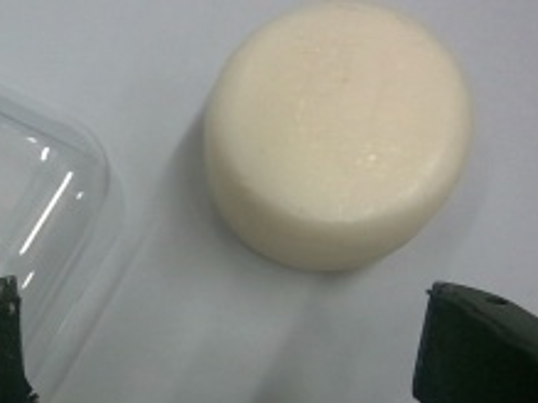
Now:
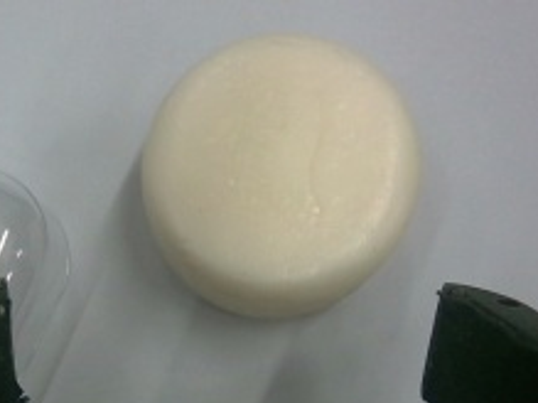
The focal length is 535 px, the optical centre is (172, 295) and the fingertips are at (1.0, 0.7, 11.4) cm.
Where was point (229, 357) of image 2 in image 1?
[271, 309]
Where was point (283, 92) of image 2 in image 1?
[347, 50]
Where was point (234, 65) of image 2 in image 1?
[302, 23]
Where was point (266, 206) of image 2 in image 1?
[325, 150]
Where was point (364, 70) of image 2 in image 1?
[424, 36]
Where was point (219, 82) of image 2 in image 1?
[288, 37]
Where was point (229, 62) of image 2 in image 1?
[298, 21]
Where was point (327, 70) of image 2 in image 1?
[390, 33]
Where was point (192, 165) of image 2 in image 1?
[258, 109]
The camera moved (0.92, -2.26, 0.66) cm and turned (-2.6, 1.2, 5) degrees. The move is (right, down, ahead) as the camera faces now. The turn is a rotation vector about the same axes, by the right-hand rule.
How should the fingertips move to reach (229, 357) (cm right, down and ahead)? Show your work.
Match in image 1: (271, 309)
Lens distortion: small
Corrected for the turn = (271, 309) rotated by (2.6, -1.2, -5) degrees = (259, 277)
Shift in y = 277 - 357 = -80 px
Pixels from centre = 277 - 295 = -18 px
Depth = (focal length * move down - pixels from centre * move ahead) / shift = (535 * (-2.26) - (-18) * 0.66) / (-80) = (-1209.1 - (-11.88)) / (-80) = -1197.22 / (-80) = 15.0 cm
Right of the camera = (x - centre x) * depth / focal length = (229 - 172) * 15.0 / 535 = 1.6 cm
Down from the camera = (y - centre y) * depth / focal length = (357 - 295) * 15.0 / 535 = 1.7 cm
Offset = (right, down, depth) - fingertips = (1.6, 1.7, 15.0) - (1.0, 0.7, 11.4) = (0.6, 1.0, 3.6) cm
Between the fingers? no
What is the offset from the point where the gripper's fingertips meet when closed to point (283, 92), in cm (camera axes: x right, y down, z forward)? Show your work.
Match in image 1: (347, 50)
Lens distortion: small
Corrected for the turn = (347, 50) rotated by (2.6, -1.2, -5) degrees = (315, 7)
Shift in y = 7 - 92 = -85 px
Pixels from centre = 7 - 295 = -288 px
Depth = (focal length * move down - pixels from centre * move ahead) / shift = (535 * (-2.26) - (-288) * 0.66) / (-85) = (-1209.1 - (-190.08)) / (-85) = -1019.02 / (-85) = 12.0 cm
Right of the camera = (x - centre x) * depth / focal length = (283 - 172) * 12.0 / 535 = 2.5 cm
Down from the camera = (y - centre y) * depth / focal length = (92 - 295) * 12.0 / 535 = -4.6 cm
Offset = (right, down, depth) - fingertips = (2.5, -4.6, 12.0) - (1.0, 0.7, 11.4) = (1.5, -5.3, 0.6) cm
Between the fingers? no
